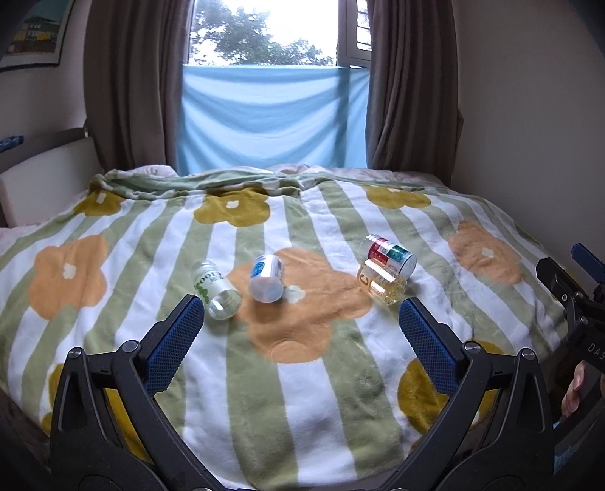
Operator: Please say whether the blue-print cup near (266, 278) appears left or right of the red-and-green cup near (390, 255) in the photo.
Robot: left
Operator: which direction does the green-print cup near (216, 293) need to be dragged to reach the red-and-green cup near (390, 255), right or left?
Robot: right
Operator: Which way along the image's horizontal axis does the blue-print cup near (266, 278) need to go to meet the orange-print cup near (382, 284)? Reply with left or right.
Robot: right
